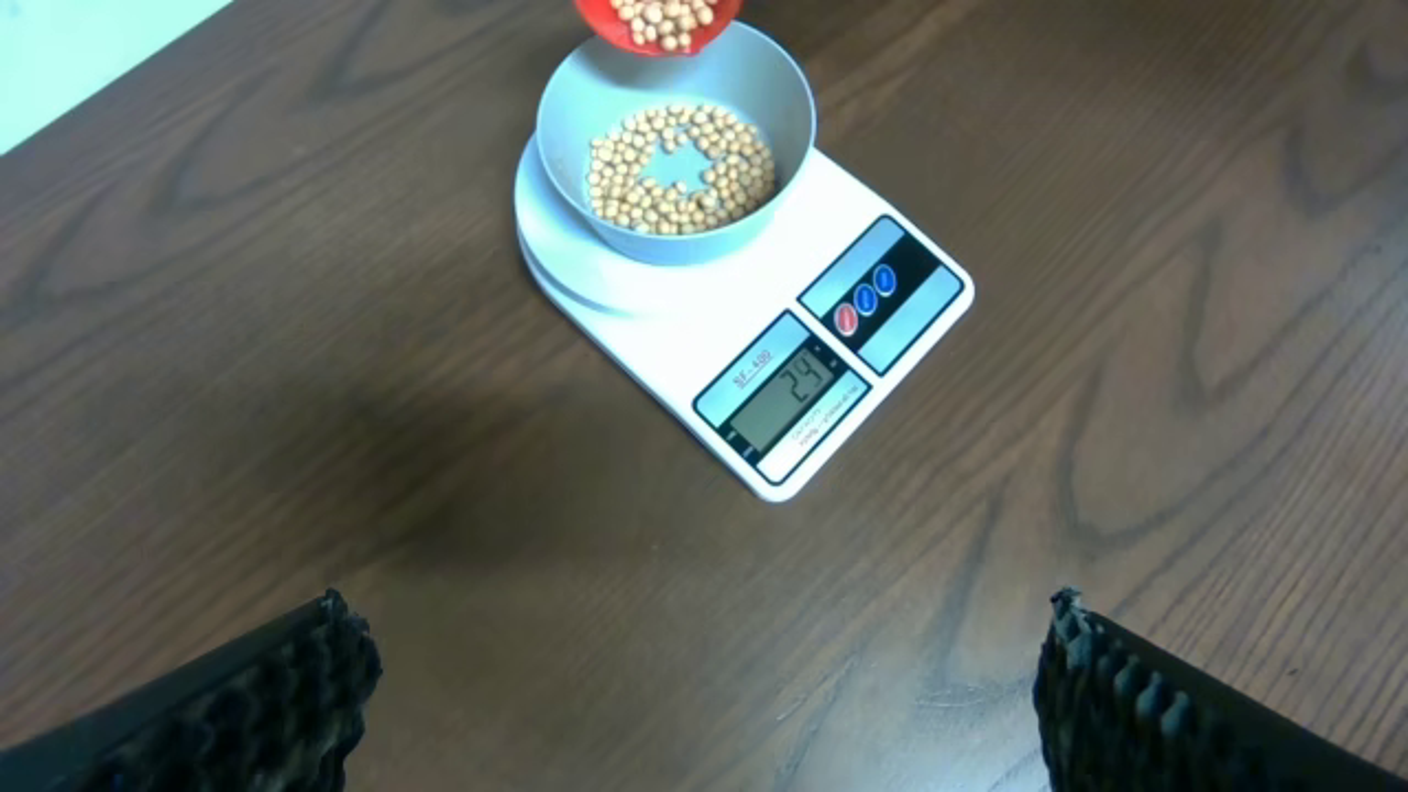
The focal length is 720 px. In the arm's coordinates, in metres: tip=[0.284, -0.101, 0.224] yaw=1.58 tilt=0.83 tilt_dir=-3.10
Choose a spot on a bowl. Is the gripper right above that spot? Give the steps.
Bowl: pixel (760, 91)
Spot straight below the gripper: (724, 666)
Gap right in the picture ≈ 0.017 m
Gap up in the picture ≈ 0.257 m
Picture right, in the arm's axes = (cos(yaw), sin(yaw)) = (cos(1.58), sin(1.58)) = (-0.009, 1.000)
Picture up, in the arm's axes = (-sin(yaw), cos(yaw)) = (-1.000, -0.009)
Move = gap right × picture right + gap up × picture up = 0.017 × (-0.009, 1.000) + 0.257 × (-1.000, -0.009) = (-0.257, 0.015) m
Target = tip + move = (0.284, -0.101) + (-0.257, 0.015) = (0.027, -0.086) m
Distance to move = √((-0.257)² + 0.015²) = 0.257 m
Lined up (within 0.02 m)? 0.257 ≥ 0.02, so no
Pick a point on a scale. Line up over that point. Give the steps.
Scale: pixel (837, 364)
Spot straight below the gripper: (724, 666)
Gap right in the picture ≈ 0.053 m
Gap up in the picture ≈ 0.135 m
Picture right, in the arm's axes = (cos(yaw), sin(yaw)) = (cos(1.58), sin(1.58)) = (-0.009, 1.000)
Picture up, in the arm's axes = (-sin(yaw), cos(yaw)) = (-1.000, -0.009)
Move = gap right × picture right + gap up × picture up = 0.053 × (-0.009, 1.000) + 0.135 × (-1.000, -0.009) = (-0.135, 0.052) m
Target = tip + move = (0.284, -0.101) + (-0.135, 0.052) = (0.149, -0.049) m
Distance to move = √((-0.135)² + 0.052²) = 0.145 m
Lined up before moving (within 0.02 m)? 0.145 ≥ 0.02, so no
